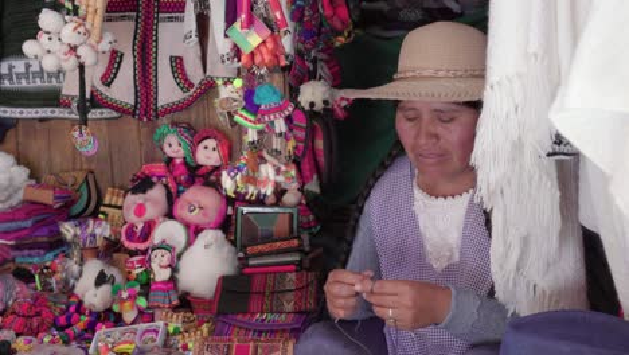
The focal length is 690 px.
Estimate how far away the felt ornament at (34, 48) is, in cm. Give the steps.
Opposite edges: (21, 50), (44, 50)
Physical size ≈ 7.8 cm
Size in pixels = 44 - 21 = 23 px
Distance from the camera = focal length * physical size / size in pixels = 690 * 7.8 / 23 = 234.0 cm
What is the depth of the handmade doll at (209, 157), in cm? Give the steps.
Opposite edges: (211, 128), (211, 185)
Physical size ≈ 21.2 cm
Size in pixels = 185 - 128 = 57 px
Distance from the camera = focal length * physical size / size in pixels = 690 * 21.2 / 57 = 256.6 cm
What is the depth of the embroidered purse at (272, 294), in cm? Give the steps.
Opposite edges: (214, 295), (317, 290)
Physical size ≈ 32.1 cm
Size in pixels = sqrt((317 - 214)^2 + (295 - 290)^2) = 103 px
Distance from the camera = focal length * physical size / size in pixels = 690 * 32.1 / 103 = 215.0 cm
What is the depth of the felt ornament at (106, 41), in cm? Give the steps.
Opposite edges: (111, 32), (101, 53)
Physical size ≈ 7.9 cm
Size in pixels = sqrt((111 - 101)^2 + (53 - 32)^2) = 23 px
Distance from the camera = focal length * physical size / size in pixels = 690 * 7.9 / 23 = 237.0 cm
